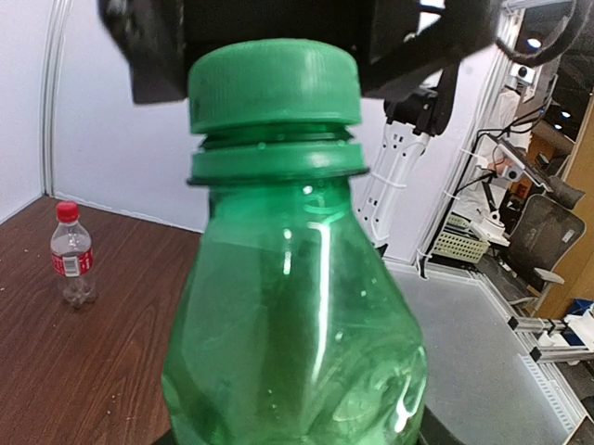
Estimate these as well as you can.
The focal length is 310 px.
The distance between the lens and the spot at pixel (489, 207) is 1256 millimetres.
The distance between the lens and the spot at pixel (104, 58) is 531 millimetres.
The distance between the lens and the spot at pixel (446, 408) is 396 millimetres.
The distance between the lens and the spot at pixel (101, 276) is 450 millimetres.
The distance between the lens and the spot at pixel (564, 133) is 2962 millimetres.
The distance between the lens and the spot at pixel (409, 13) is 87 millimetres.
